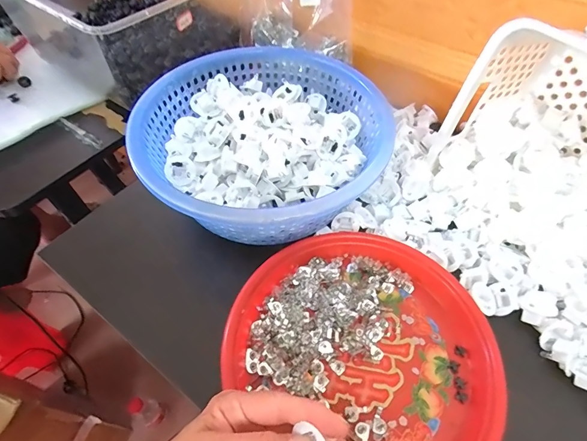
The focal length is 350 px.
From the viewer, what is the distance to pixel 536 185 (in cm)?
38.7

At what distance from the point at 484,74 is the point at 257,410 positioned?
375 millimetres

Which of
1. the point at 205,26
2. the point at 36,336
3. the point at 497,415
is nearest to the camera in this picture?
the point at 497,415

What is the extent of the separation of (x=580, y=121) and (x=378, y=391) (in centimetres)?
36.7

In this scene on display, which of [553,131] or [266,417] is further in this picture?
[553,131]

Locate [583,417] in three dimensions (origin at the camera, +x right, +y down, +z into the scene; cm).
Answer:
(26.5, 18.0, 31.8)

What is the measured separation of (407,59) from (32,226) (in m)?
0.869

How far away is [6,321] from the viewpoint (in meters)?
0.920

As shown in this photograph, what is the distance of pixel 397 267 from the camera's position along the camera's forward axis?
0.382 meters

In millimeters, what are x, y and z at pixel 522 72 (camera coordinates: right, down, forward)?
(260, -168, 396)

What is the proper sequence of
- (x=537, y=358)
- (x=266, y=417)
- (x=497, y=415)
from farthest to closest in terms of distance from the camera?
(x=537, y=358) → (x=497, y=415) → (x=266, y=417)

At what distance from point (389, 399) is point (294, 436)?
0.131 m

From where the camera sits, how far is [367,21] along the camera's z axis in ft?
1.678

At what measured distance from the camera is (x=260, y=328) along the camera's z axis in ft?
1.131

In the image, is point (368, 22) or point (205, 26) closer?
point (368, 22)

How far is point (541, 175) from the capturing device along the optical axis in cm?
39.6

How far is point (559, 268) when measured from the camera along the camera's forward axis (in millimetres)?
353

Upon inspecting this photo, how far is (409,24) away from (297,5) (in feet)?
0.549

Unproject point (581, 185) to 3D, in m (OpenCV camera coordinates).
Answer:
(0.318, -0.038, 0.384)

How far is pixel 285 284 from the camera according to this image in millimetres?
371

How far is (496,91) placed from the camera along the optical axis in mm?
402

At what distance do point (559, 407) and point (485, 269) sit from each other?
5.57 inches

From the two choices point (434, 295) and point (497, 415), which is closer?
point (497, 415)
